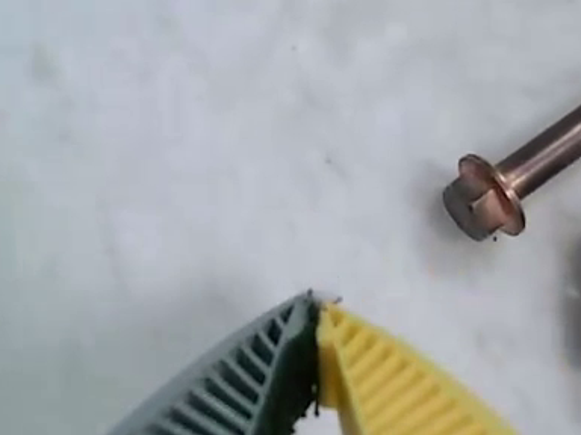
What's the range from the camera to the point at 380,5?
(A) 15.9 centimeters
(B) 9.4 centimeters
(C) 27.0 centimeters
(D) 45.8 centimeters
A
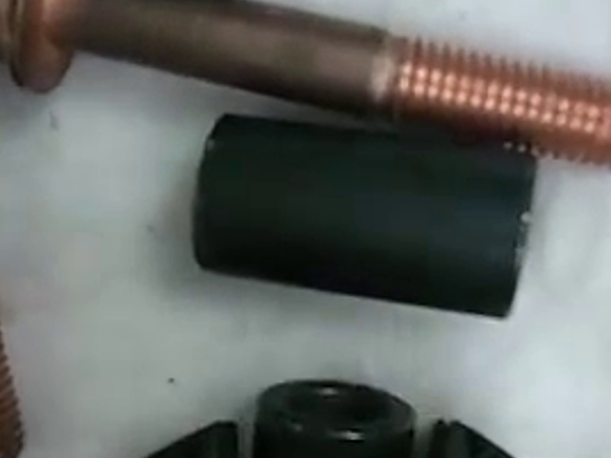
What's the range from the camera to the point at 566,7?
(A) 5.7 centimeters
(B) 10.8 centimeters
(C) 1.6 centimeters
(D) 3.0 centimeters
B
